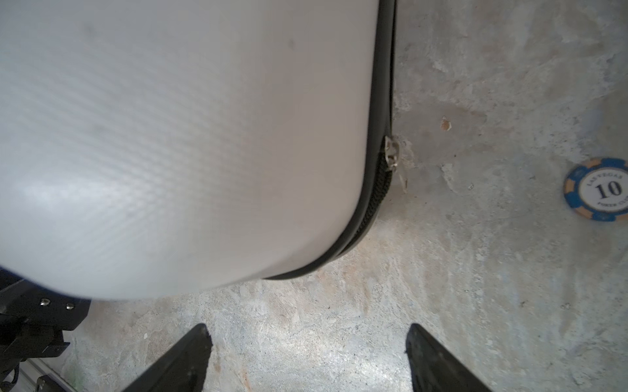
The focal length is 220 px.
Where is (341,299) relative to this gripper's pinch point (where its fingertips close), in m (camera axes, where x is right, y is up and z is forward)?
(0.040, -0.030, 0.121)

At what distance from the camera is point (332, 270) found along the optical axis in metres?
0.222

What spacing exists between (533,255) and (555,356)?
65 millimetres

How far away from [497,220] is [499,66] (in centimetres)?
11.9

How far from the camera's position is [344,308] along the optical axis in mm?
213

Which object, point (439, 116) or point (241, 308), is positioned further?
point (241, 308)

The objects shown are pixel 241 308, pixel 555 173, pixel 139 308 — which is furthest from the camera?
pixel 139 308

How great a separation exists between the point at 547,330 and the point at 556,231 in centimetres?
6.6

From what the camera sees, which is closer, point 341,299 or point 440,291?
point 440,291

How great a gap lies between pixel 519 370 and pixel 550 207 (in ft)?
0.372

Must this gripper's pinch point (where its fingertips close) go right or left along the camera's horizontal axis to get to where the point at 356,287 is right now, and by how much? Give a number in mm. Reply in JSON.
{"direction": "right", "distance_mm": 53}

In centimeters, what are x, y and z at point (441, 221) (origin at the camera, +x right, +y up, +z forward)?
(11.9, -0.8, 18.8)

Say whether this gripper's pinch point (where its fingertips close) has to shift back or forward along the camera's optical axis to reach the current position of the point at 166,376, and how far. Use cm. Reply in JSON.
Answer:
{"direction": "back", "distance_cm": 3.0}

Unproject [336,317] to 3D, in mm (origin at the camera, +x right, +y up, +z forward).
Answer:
(33, -98, 216)

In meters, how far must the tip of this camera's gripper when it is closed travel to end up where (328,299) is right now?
0.133

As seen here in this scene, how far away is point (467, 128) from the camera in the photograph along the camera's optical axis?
0.186 m

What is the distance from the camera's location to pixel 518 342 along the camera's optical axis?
16.1cm

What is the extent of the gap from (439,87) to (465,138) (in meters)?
0.051

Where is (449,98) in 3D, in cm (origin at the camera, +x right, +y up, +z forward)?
(12.9, 9.3, 19.3)

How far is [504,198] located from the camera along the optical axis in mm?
172

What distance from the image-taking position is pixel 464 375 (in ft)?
0.207

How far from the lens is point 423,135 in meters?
0.199

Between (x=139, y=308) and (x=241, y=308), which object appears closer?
(x=241, y=308)

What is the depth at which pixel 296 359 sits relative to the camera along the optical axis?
228 millimetres

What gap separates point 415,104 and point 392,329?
0.193 m

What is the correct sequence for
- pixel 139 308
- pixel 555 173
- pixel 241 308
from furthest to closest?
1. pixel 139 308
2. pixel 241 308
3. pixel 555 173

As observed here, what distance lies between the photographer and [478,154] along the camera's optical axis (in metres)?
0.181
